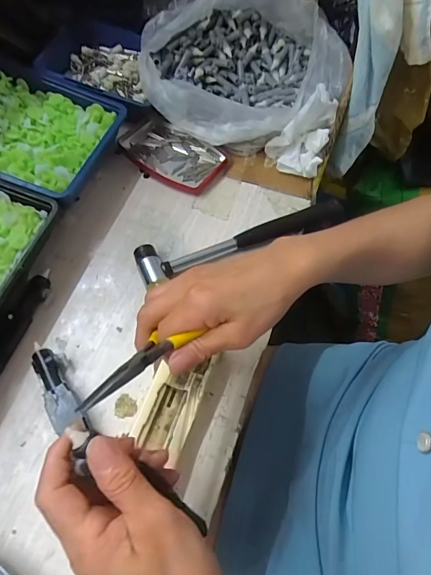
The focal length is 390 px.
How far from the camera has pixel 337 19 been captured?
1.591ft

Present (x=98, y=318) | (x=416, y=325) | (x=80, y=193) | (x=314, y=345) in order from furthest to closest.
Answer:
(x=416, y=325), (x=314, y=345), (x=80, y=193), (x=98, y=318)

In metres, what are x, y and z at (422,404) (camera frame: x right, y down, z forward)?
(0.132, 0.074, 0.245)

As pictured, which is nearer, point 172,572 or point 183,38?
point 172,572

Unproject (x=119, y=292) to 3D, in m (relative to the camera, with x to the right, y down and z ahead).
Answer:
(-0.095, 0.004, 0.402)

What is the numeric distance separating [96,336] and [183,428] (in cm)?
12.4

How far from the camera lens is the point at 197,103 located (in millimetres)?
444

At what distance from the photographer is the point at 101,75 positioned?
48.7 cm

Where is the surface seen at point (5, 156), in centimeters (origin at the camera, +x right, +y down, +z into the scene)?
(-21.5, -13.6, 41.4)

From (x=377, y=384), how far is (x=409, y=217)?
0.544 ft

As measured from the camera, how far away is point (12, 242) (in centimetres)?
36.6

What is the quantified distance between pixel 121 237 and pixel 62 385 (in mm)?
165

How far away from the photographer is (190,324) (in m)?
0.259

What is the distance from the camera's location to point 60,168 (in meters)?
0.415

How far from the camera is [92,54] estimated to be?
0.515 metres

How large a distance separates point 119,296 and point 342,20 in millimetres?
447

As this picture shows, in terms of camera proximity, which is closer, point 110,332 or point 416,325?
point 110,332

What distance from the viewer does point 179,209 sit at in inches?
17.64

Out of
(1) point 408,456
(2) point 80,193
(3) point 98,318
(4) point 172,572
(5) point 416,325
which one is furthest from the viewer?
(5) point 416,325

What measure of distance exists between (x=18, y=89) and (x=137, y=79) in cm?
13.4

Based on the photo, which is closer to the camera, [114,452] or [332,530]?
[114,452]

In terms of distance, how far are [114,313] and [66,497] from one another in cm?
20.0

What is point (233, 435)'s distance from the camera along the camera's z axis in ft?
1.128
